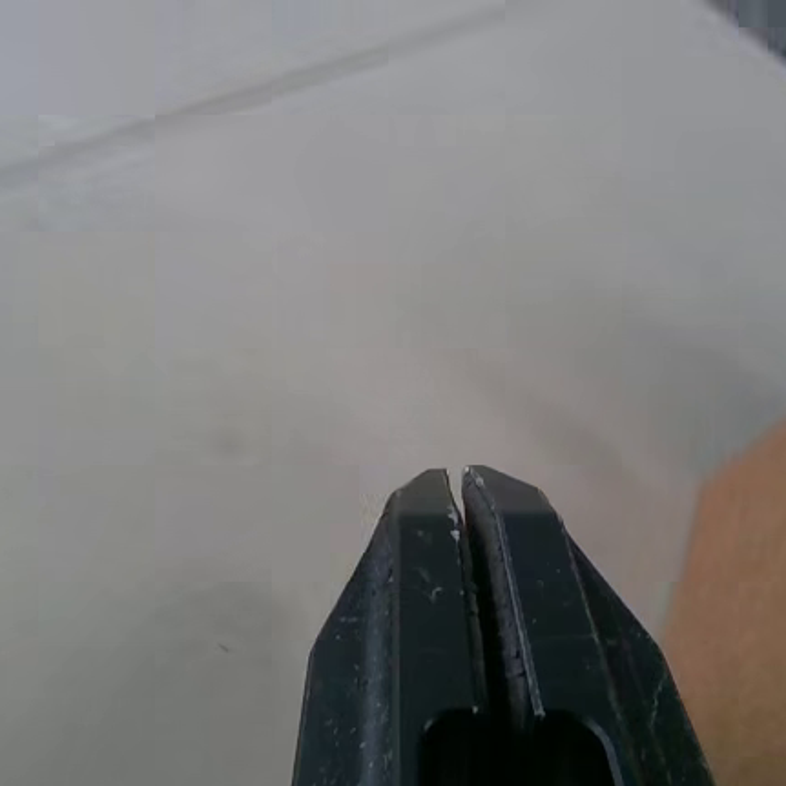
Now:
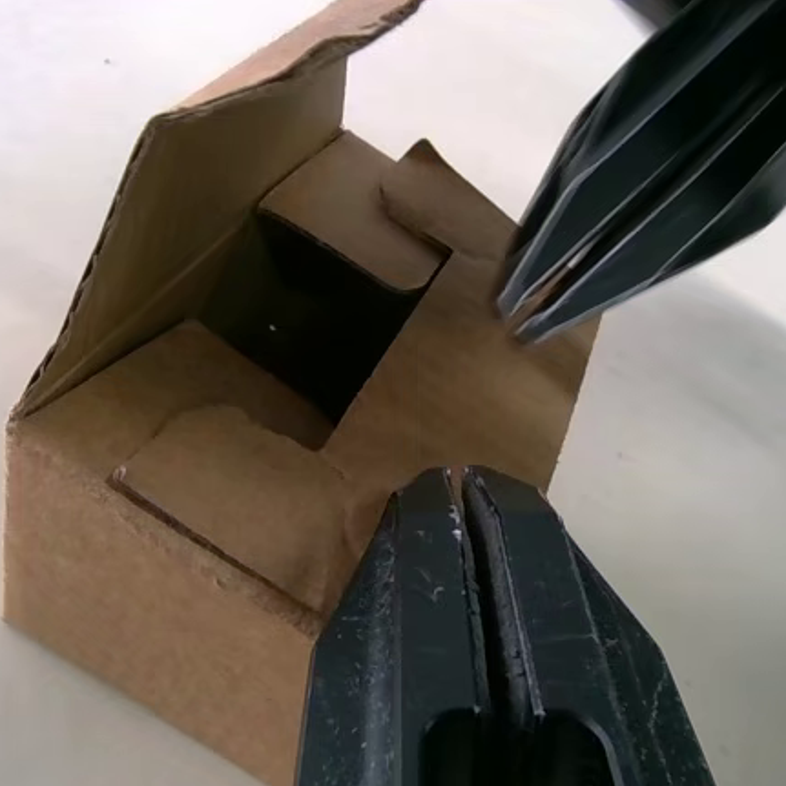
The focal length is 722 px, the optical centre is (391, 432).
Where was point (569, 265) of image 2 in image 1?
moved
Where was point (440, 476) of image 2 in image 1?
on the gripper
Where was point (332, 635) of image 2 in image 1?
on the gripper
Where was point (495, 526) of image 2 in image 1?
on the gripper
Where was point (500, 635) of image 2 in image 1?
on the gripper
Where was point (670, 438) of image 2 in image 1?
out of view
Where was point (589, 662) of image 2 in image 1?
on the gripper
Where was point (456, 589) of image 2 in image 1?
on the gripper
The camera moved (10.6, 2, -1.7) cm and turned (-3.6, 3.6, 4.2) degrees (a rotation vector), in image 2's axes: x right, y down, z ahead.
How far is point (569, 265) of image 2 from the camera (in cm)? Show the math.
Same point in image 1: it moved, so can't triangulate
Depth by eye ≈ 9.9 cm
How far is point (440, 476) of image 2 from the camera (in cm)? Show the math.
Same point in image 1: it moves with the camera, so can't triangulate
Depth by eye ≈ 9.0 cm
